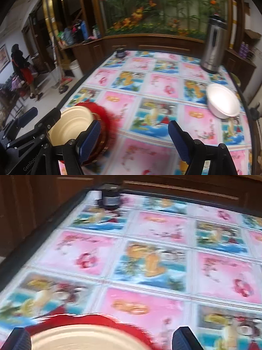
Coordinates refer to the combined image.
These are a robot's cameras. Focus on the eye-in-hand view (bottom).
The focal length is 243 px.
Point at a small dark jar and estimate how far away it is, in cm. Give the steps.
Pixel: (111, 196)
Opposite edges: (107, 210), (114, 184)
Apparent size = sqrt((114 - 107)^2 + (210 - 184)^2) = 27 px
True size: about 7.1 cm
Distance from the camera = focal length * true size / apparent size = 243 * 7.1 / 27 = 63.9 cm
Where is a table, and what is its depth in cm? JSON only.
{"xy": [152, 252], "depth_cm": 46.7}
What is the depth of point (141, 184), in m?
1.322
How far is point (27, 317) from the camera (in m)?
0.341
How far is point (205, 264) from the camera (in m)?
0.436
